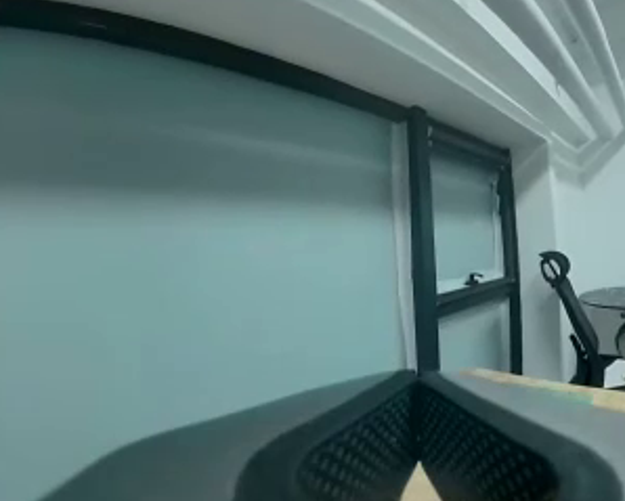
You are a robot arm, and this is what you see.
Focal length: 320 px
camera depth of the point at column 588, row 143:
181.2 centimetres.
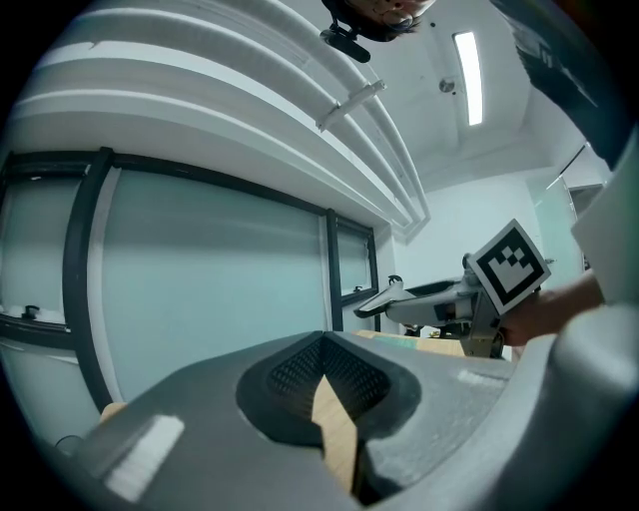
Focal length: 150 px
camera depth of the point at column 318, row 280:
127.5 centimetres.
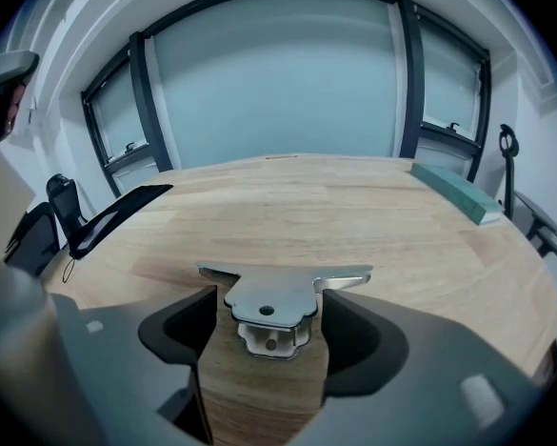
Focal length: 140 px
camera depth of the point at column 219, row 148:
82.8 centimetres.
